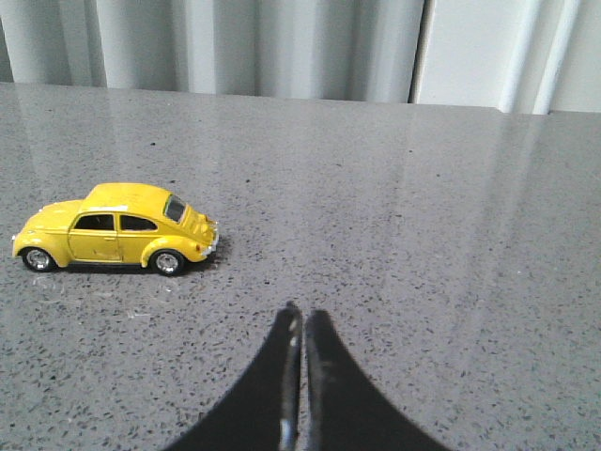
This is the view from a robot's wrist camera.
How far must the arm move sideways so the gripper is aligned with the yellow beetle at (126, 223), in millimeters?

Left 94mm

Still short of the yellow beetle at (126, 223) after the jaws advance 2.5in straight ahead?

Yes

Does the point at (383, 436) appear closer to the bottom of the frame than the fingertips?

Yes

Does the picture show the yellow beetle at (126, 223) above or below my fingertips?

Above

